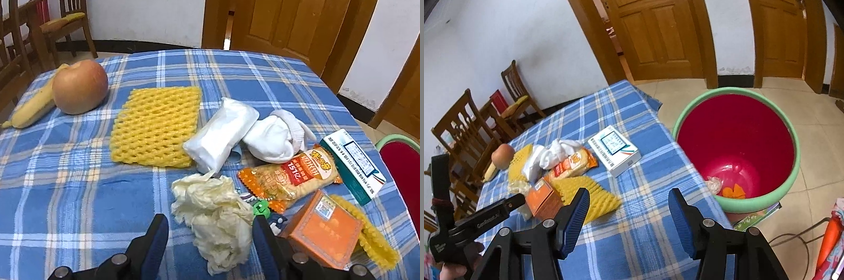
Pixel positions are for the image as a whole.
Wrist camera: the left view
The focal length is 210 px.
**Question:** Range to the orange snack wrapper at column 289, row 175?
A: 68.9 inches
B: 14.5 inches
C: 31.6 inches
D: 6.7 inches
**Answer:** D

**Question:** Can I get the width of the crumpled tissue at column 215, row 217?
A: 1.5 inches
B: 1.0 inches
**Answer:** A

**Question:** how far the white box at column 354, row 165 from the crumpled tissue at column 215, row 217
A: 9.6 inches
B: 13.9 inches
C: 6.7 inches
**Answer:** C

